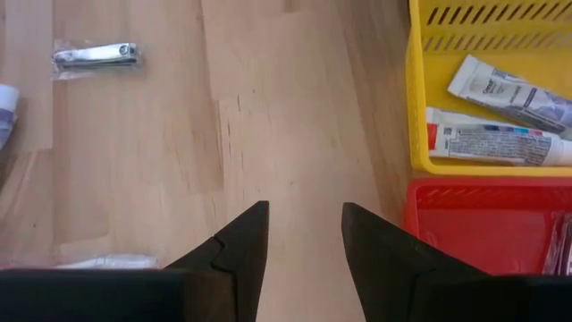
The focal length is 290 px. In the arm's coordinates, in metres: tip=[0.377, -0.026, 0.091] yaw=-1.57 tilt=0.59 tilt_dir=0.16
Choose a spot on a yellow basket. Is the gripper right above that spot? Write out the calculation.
Yellow basket: at (500, 54)
Spot straight below the gripper: (313, 219)
Error right in the picture: about 0.141 m
Error up in the picture: about 0.122 m
Picture right, in the arm's axes = (cos(yaw), sin(yaw)) = (cos(-1.57), sin(-1.57)) = (0.001, -1.000)
Picture up, in the arm's axes = (-sin(yaw), cos(yaw)) = (1.000, 0.001)
Move = error right * picture right + error up * picture up = 0.141 * (0.001, -1.000) + 0.122 * (1.000, 0.001) = (0.122, -0.141) m
New position = tip + move = (0.377, -0.026) + (0.122, -0.141) = (0.499, -0.167) m
Length of the move = sqrt(0.122^2 + (-0.141)^2) = 0.186 m
Lined up (within 0.02 m)? 0.186 >= 0.02, so no
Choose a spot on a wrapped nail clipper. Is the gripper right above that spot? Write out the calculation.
Wrapped nail clipper: at (94, 55)
Spot straight below the gripper: (313, 219)
Error right in the picture: about -0.178 m
Error up in the picture: about 0.131 m
Picture right, in the arm's axes = (cos(yaw), sin(yaw)) = (cos(-1.57), sin(-1.57)) = (0.001, -1.000)
Picture up, in the arm's axes = (-sin(yaw), cos(yaw)) = (1.000, 0.001)
Move = error right * picture right + error up * picture up = -0.178 * (0.001, -1.000) + 0.131 * (1.000, 0.001) = (0.131, 0.178) m
New position = tip + move = (0.377, -0.026) + (0.131, 0.178) = (0.508, 0.152) m
Length of the move = sqrt(0.131^2 + 0.178^2) = 0.221 m
Lined up (within 0.02 m)? 0.221 >= 0.02, so no
